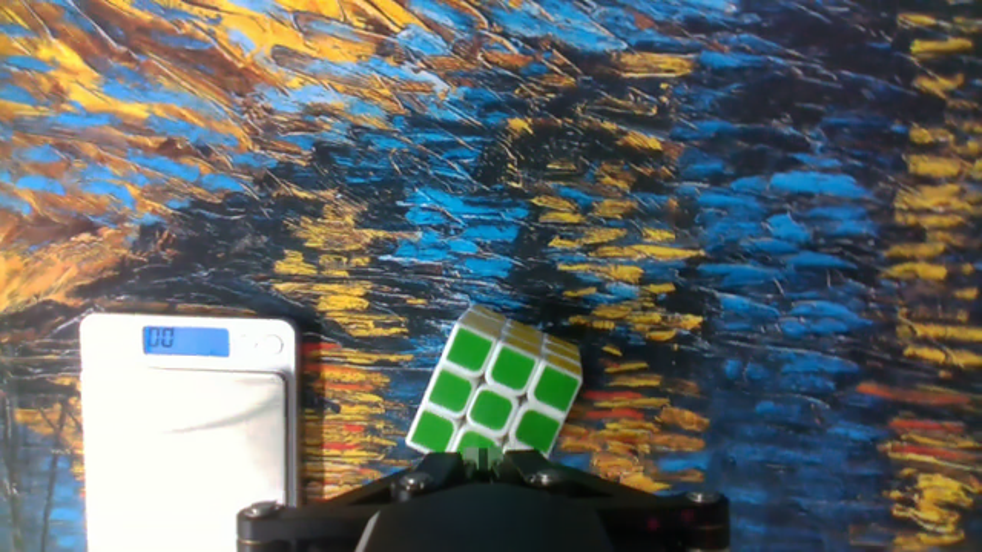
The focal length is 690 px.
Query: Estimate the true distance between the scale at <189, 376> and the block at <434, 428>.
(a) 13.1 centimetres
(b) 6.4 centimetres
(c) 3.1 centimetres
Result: (a)
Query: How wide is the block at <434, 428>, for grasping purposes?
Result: 1.7 centimetres
